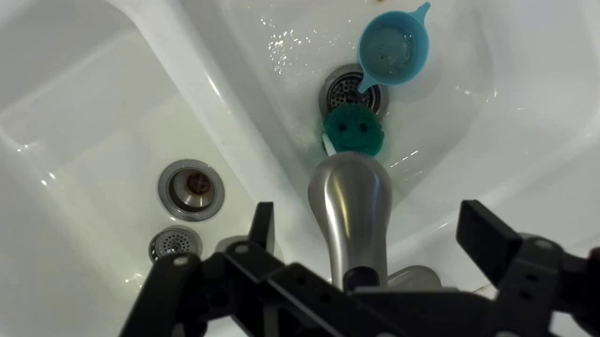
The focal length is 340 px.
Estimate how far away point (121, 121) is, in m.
0.554
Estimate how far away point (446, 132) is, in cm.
56.2
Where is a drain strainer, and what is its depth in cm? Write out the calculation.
Location: (176, 240)
Edges: (148, 247), (199, 239)
Span in pixels = √((199 - 148)² + (247 - 239)²) = 52 px
Actual span ≈ 8.5 cm
Distance from the camera = focal length · actual span / span in pixels = 340 · 8.5 / 52 = 55.6 cm
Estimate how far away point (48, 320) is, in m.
0.498
